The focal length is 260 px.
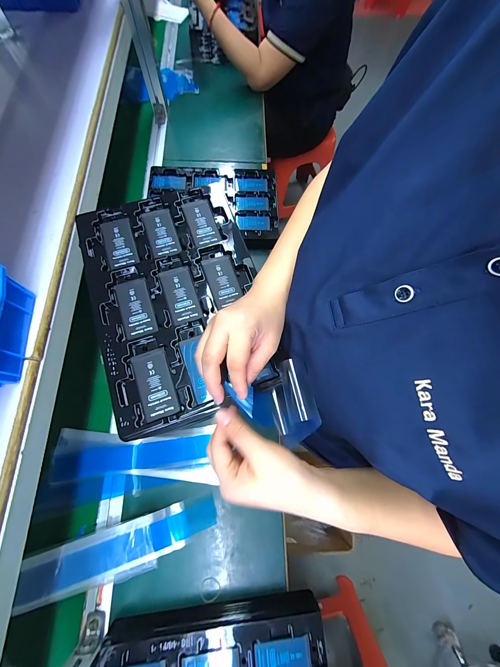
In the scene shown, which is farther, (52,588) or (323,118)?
(323,118)

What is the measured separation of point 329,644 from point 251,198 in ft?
5.260

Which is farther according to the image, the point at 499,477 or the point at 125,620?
the point at 125,620

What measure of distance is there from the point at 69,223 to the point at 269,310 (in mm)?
351

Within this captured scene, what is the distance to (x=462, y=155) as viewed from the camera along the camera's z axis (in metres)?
0.155

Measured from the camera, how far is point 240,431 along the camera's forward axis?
0.807ft

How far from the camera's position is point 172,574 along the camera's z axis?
0.444 meters

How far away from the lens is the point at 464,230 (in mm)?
154

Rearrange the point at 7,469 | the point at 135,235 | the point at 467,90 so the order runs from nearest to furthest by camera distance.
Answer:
the point at 467,90 < the point at 7,469 < the point at 135,235

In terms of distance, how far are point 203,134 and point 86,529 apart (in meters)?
0.993

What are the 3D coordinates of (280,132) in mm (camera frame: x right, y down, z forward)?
(114, -763, 980)

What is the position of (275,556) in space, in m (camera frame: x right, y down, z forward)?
(0.046, 0.404, 0.468)

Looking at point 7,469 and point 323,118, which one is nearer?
point 7,469

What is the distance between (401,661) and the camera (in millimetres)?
932

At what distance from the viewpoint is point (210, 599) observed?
1.447 ft

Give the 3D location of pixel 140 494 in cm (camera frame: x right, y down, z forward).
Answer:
(-20.5, 29.9, 48.0)

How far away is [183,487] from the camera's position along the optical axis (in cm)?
48.4

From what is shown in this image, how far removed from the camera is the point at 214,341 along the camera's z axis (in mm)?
249

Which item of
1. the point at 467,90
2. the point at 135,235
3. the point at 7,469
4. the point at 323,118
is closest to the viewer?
the point at 467,90

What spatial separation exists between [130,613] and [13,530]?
26.0cm

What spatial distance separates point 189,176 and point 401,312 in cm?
68.8

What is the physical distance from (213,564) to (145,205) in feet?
2.030

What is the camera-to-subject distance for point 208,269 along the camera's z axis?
37.6cm
